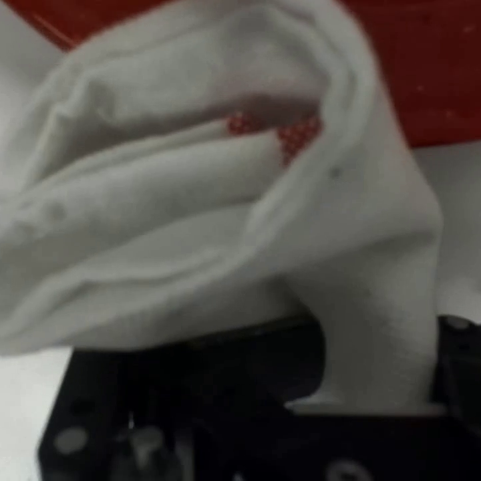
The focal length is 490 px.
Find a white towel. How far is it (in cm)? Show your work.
Pixel: (208, 189)
Opposite edges: (1, 150), (440, 220)
Size in the image = sqrt((440 - 1)^2 + (220 - 150)^2) = 445 px
Real size: about 12.8 cm
Depth = focal length * real size / size in the image = 490 * 12.8 / 445 = 14.1 cm
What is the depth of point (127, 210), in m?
0.131
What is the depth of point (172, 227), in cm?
13.2
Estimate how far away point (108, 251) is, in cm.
13.5
